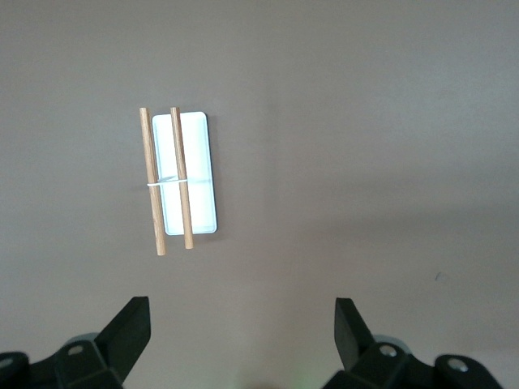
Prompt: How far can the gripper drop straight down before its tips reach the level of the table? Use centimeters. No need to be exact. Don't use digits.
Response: Forty-seven centimetres.

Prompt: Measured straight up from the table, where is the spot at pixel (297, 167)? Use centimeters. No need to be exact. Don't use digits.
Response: Zero centimetres.

